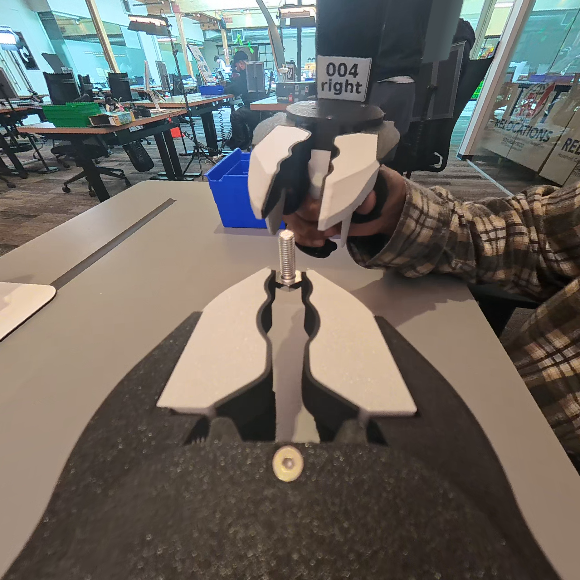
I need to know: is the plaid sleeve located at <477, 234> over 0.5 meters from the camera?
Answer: no
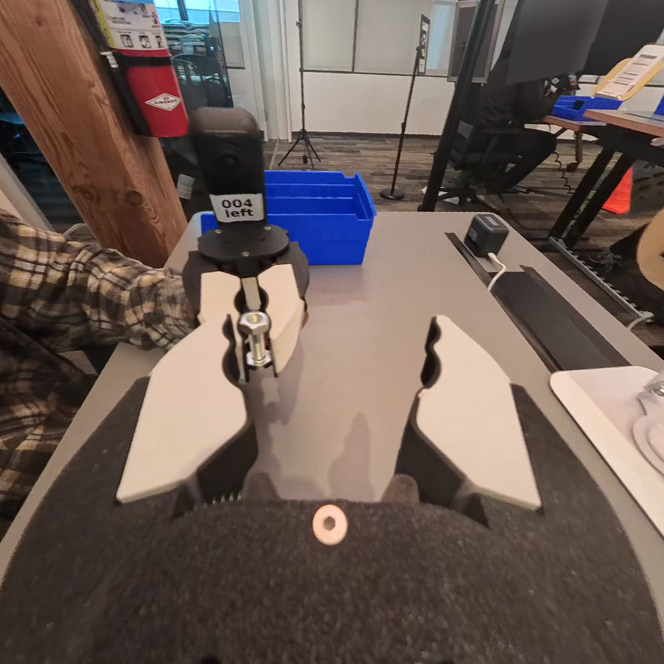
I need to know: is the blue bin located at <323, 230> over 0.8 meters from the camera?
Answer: no
